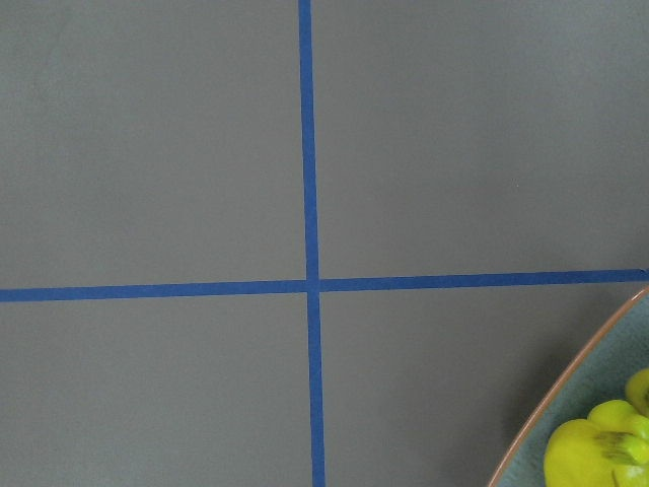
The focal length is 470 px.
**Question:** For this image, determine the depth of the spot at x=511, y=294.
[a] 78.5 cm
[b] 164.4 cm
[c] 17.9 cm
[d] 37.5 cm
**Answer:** [d]

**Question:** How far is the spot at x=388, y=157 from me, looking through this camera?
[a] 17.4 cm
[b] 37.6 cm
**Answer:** [b]

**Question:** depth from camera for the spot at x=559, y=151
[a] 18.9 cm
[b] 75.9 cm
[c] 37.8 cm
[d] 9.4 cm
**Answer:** [c]

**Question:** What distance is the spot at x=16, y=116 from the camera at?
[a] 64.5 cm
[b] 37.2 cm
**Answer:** [b]

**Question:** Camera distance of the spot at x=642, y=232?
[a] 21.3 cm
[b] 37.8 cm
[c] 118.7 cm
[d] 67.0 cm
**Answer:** [b]

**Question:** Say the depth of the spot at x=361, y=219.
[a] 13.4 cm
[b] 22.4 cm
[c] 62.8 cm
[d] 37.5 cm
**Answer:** [d]

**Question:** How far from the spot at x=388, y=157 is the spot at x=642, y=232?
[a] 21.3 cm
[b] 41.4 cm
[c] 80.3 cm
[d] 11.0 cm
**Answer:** [a]

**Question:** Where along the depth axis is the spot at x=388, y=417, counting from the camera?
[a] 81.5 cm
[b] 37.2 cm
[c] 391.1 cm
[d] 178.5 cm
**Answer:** [b]

